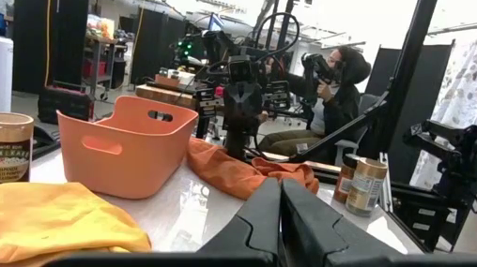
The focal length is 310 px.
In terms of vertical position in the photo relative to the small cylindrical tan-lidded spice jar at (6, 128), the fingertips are further down.
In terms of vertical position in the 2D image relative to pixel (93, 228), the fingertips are further up.
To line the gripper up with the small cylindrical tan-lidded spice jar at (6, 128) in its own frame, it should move 13.2in left and 2.5in down.
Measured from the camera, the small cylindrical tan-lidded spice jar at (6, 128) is 15.5in away.
